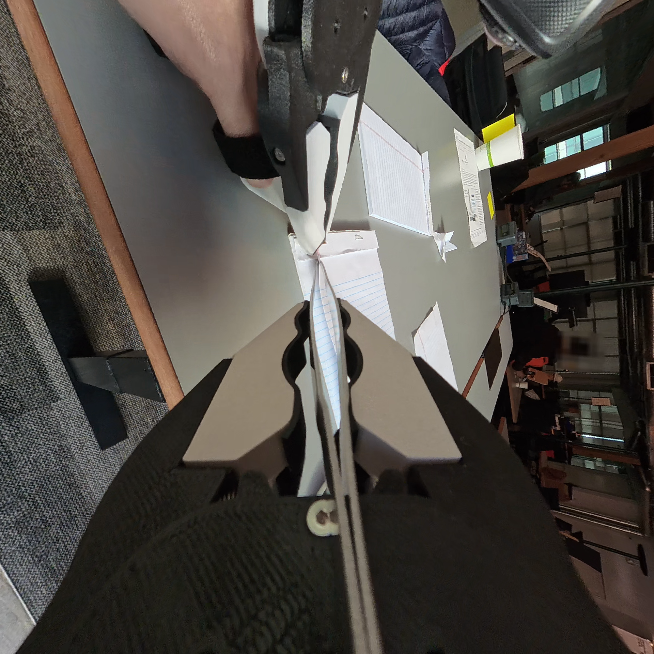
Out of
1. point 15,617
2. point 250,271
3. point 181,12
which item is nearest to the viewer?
point 181,12

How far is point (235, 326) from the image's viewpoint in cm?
17.4

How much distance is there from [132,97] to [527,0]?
169mm

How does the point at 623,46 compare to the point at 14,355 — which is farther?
the point at 623,46

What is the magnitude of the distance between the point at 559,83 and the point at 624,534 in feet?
24.556

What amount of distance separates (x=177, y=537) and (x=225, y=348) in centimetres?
12.7

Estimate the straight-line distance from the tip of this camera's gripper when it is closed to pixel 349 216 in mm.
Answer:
166

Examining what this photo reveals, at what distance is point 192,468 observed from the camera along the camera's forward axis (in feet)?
0.204

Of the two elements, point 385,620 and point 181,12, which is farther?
point 181,12

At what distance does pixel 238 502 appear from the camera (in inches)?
2.06

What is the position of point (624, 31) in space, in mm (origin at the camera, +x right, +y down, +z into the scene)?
(3643, -3613, 3355)

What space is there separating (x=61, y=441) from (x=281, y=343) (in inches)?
44.93

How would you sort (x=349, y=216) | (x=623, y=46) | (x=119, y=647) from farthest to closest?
(x=623, y=46)
(x=349, y=216)
(x=119, y=647)

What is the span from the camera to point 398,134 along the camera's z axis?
1.290 ft

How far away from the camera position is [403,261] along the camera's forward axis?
374 millimetres

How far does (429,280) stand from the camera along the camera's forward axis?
44.4 centimetres

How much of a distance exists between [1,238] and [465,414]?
1.231 meters

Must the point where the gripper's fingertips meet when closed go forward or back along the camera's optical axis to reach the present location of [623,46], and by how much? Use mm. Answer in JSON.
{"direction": "forward", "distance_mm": 3508}

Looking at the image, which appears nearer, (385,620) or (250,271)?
(385,620)

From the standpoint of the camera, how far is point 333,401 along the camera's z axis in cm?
24.2

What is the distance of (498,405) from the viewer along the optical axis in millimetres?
3533

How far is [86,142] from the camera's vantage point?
0.125 metres

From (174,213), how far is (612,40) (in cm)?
610.6

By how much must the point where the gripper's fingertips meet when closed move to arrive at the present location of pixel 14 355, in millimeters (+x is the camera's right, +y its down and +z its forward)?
(-892, 95, 631)

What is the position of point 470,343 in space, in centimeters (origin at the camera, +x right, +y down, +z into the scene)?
(31.8, 3.7, 60.8)

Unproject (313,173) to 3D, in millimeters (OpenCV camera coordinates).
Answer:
(-7, -81, 146)

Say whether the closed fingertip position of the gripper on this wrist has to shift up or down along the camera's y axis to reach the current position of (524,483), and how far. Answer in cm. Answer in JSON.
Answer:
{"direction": "down", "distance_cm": 4.7}
